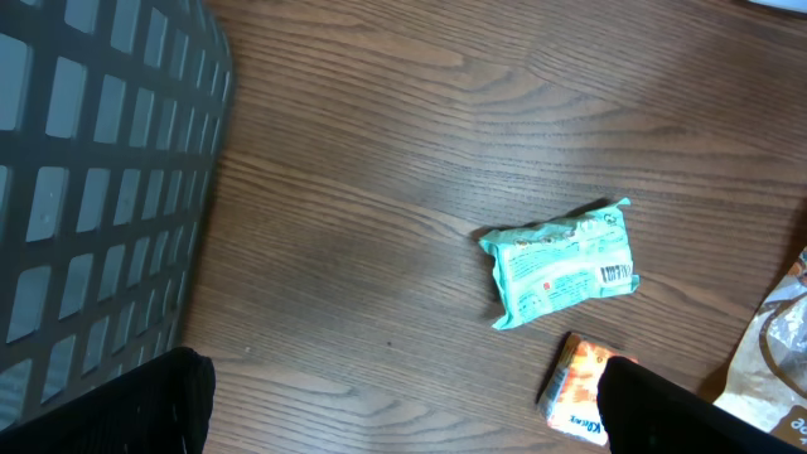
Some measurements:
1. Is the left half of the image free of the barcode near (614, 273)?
yes
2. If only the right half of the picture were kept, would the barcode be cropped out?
no
